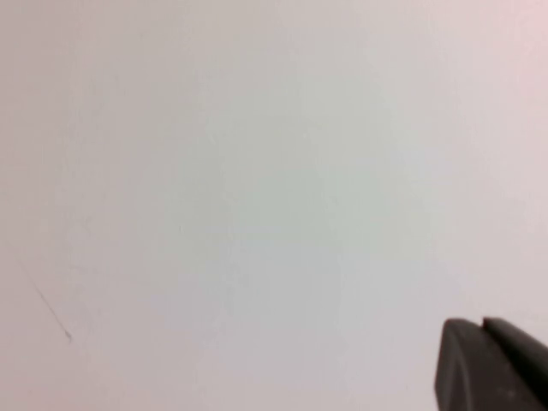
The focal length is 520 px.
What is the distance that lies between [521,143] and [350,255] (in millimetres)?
155

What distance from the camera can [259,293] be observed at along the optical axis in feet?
1.362

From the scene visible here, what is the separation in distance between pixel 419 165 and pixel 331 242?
0.090m

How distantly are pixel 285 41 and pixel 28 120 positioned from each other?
21.1 centimetres

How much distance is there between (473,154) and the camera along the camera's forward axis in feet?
1.314

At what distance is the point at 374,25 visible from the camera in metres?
0.397

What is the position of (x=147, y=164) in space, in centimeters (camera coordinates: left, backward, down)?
(9.5, -41.1, -3.7)

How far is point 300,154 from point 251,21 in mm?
109

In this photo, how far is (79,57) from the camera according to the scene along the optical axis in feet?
1.333

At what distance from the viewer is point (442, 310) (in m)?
0.410

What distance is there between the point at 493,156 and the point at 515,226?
57mm

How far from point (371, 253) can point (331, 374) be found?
0.102 m

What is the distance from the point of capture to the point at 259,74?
40.2 centimetres

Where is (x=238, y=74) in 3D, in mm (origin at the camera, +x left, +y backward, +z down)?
(22, -402, -107)

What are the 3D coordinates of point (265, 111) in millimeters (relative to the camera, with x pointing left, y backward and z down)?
(1, -404, -78)

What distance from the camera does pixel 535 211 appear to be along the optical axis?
40.1cm

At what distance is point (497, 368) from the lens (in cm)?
8.9

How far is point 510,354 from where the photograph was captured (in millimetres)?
95
